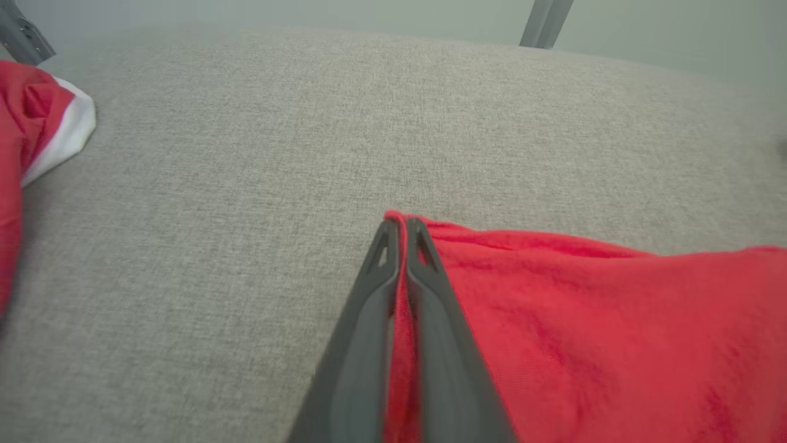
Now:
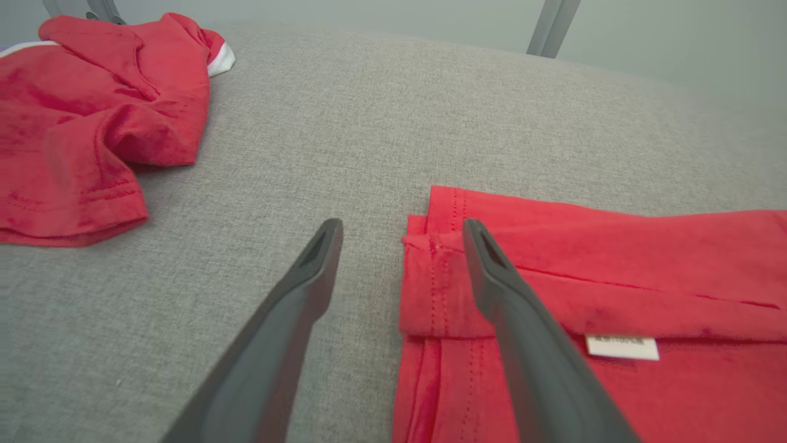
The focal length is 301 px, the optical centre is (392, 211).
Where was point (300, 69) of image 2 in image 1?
[193, 137]
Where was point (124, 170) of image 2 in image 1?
out of view
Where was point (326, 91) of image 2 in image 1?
[228, 189]
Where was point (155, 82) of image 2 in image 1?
out of view
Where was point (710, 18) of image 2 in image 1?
out of view
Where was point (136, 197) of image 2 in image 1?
out of view
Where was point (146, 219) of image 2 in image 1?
out of view
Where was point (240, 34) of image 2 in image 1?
[121, 64]
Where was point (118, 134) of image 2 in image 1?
out of view
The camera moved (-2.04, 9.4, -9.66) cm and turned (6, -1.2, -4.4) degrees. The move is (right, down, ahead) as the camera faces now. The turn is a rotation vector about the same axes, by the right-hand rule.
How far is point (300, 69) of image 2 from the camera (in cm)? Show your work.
Same point in image 1: (193, 137)
Lens distortion: small
Corrected for the turn = (193, 137) rotated by (-6, 1.2, 4.4) degrees = (211, 156)
Parallax in x = 211 - 300 = -89 px
Pixels from centre = 211 - 392 = -181 px
Depth = (focal length × move right - pixels from centre × move ahead) / parallax = (301 × (-2.04) - (-181) × (-9.66)) / (-89) = (-614.04 - 1748.46) / (-89) = -2362.5 / (-89) = 26.5 cm
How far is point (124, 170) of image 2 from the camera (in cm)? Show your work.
Same point in image 1: out of view, so can't triangulate
Depth by eye ≈ 13.9 cm
